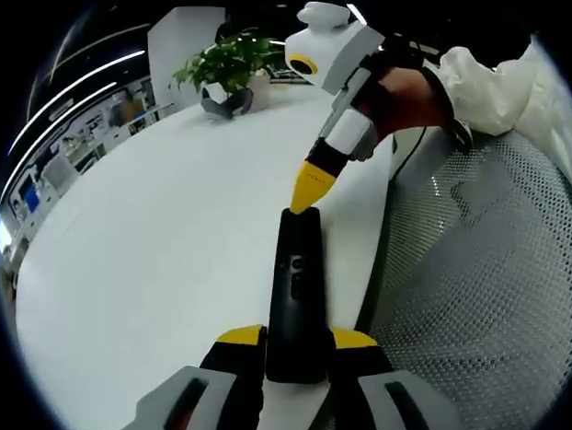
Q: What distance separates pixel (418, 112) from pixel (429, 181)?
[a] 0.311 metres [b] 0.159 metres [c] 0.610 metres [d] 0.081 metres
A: d
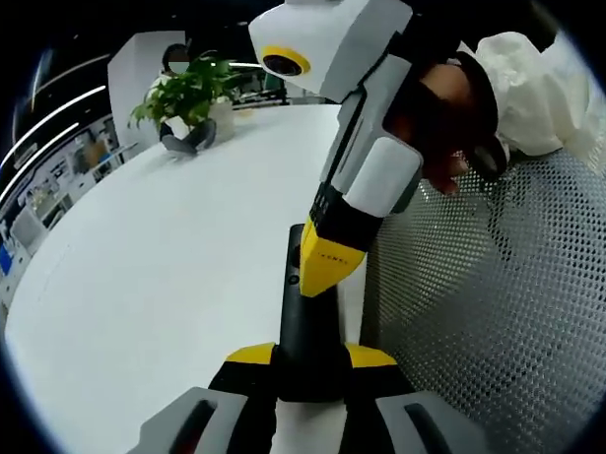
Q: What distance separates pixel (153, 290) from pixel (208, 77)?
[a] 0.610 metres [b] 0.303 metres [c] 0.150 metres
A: a
